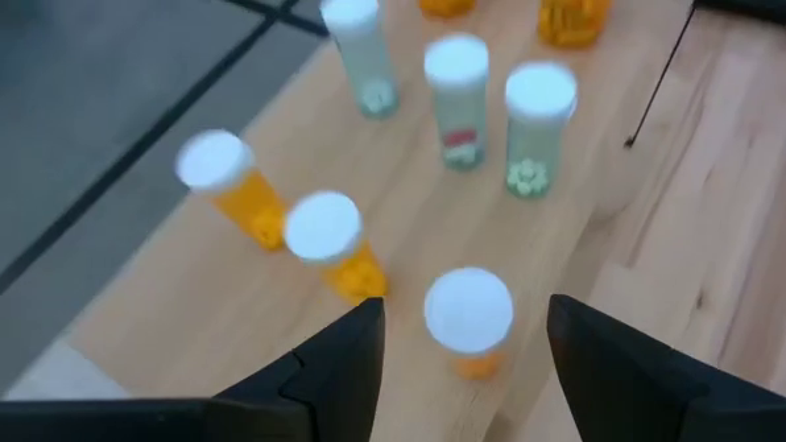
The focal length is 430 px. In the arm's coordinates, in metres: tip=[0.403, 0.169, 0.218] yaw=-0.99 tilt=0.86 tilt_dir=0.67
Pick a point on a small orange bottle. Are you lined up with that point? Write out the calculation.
Small orange bottle: pixel (468, 321)
Going straight down, the gripper lands at: (467, 336)
Error right in the picture ≈ 0.001 m
Error up in the picture ≈ 0.004 m
Picture right, in the arm's axes = (cos(yaw), sin(yaw)) = (cos(-0.99), sin(-0.99)) = (0.549, -0.836)
Picture up, in the arm's axes = (-sin(yaw), cos(yaw)) = (0.836, 0.549)
Move = error right × picture right + error up × picture up = 0.001 × (0.549, -0.836) + 0.004 × (0.836, 0.549) = (0.004, 0.001) m
New position = tip + move = (0.403, 0.169) + (0.004, 0.001) = (0.407, 0.170) m
Distance to move = √(0.004² + 0.001²) = 0.004 m
Lined up (within 0.02 m)? 0.004 < 0.02, so yes
